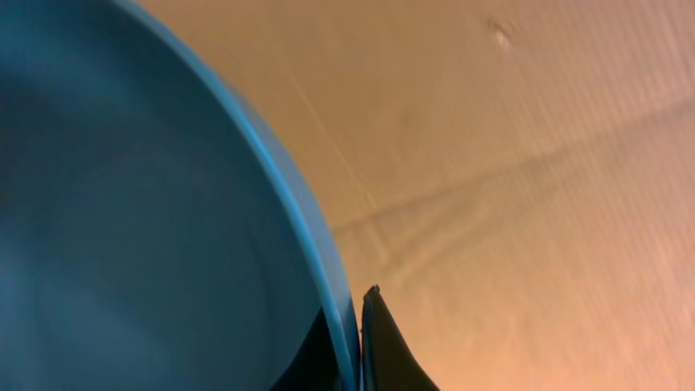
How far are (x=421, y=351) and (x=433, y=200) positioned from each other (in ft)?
0.79

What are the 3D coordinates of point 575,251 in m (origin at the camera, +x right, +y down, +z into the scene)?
(0.231, 0.058, 0.350)

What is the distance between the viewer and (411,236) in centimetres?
41.9

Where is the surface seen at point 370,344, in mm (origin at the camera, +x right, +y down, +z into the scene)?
(5, 28, 65)

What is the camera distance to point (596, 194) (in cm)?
32.0

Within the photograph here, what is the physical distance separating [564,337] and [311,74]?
0.41 m

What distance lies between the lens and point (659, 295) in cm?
33.8

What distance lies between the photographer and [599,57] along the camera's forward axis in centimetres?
27.5

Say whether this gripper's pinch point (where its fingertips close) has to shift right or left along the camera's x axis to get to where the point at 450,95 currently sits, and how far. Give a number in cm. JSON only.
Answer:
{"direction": "right", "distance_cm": 10.0}

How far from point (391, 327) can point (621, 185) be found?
1.101 ft

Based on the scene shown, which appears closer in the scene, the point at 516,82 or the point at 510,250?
the point at 516,82

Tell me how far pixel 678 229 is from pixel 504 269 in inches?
5.98

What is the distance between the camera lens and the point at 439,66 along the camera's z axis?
1.065 feet

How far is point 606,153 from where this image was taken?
0.993ft

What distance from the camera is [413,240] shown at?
42.1 cm

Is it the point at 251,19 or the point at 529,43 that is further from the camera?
the point at 251,19

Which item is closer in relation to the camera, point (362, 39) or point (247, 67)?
point (362, 39)

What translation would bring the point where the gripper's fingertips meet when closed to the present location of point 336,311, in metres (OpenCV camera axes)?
(-0.002, -0.008, -0.015)

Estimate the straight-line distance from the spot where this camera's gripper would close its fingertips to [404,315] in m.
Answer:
0.41

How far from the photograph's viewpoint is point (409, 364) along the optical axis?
59mm

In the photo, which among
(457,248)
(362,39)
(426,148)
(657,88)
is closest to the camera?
(657,88)

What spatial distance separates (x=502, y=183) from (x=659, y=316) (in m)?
0.20

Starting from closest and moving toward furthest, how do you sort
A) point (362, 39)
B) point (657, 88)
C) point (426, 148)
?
point (657, 88) < point (362, 39) < point (426, 148)

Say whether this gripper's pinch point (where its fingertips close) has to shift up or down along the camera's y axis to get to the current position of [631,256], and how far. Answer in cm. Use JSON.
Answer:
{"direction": "down", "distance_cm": 2.5}

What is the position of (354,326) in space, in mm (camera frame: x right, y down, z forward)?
(2, 28, 75)

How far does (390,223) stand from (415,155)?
9.2 centimetres

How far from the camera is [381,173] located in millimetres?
397
